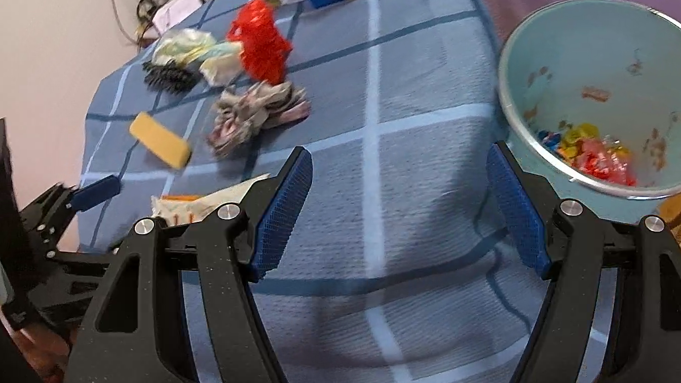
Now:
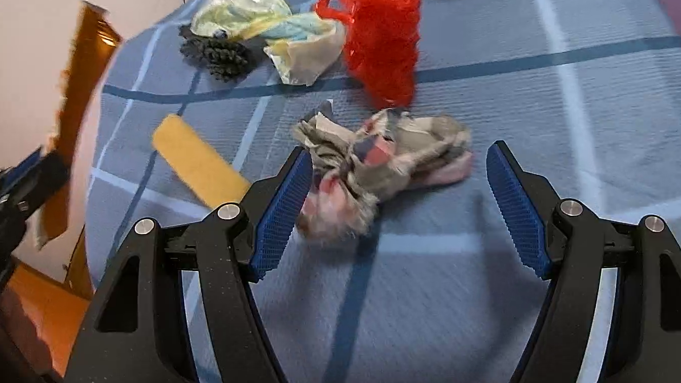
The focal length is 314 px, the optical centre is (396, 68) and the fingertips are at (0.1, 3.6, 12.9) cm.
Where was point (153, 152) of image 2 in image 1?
[130, 147]
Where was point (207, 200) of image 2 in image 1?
[169, 161]
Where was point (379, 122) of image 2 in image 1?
[253, 90]
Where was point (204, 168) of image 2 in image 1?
[165, 142]
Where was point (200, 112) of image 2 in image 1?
[161, 117]
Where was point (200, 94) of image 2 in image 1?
[160, 108]
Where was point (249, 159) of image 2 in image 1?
[191, 134]
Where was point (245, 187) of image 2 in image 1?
[189, 147]
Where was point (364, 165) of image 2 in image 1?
[240, 108]
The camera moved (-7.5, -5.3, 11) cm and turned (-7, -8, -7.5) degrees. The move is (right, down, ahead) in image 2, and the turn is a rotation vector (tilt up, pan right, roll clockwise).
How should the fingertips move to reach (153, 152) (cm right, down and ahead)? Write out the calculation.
Same point in image 1: (130, 147)
Lens distortion: too large to triangulate
Depth ≈ 21.1 cm
Right of the camera ≈ -21.7 cm
Down from the camera ≈ 7.5 cm
Offset = (right, down, depth) − fingertips = (-21.7, 7.5, 21.1) − (0.1, 3.6, 12.9) = (-21.8, 3.9, 8.2) cm
Between the fingers? no
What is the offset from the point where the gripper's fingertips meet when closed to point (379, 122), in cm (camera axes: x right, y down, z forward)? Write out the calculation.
Same point in image 1: (253, 90)
Lens distortion: small
With the camera's turn undone = (253, 90) rotated by (7, 8, 7.5) degrees = (304, 36)
Disparity in y = 36 − 122 = -86 px
Pixels from centre = 36 − 68 = -32 px
Depth = (focal length × move down − pixels from centre × move ahead) ÷ disparity = (314 × (-5.3) − (-32) × 11) ÷ (-86) = (-1664.2 − (-352)) ÷ (-86) = -1312.2 ÷ (-86) = 15.3 cm
Right of the camera = (x − centre x) × depth ÷ focal length = (379 − 396) × 15.3 ÷ 314 = -0.8 cm
Down from the camera = (y − centre y) × depth ÷ focal length = (122 − 68) × 15.3 ÷ 314 = 2.6 cm
Offset = (right, down, depth) − fingertips = (-0.8, 2.6, 15.3) − (0.1, 3.6, 12.9) = (-0.9, -1.0, 2.4) cm
Between the fingers? no
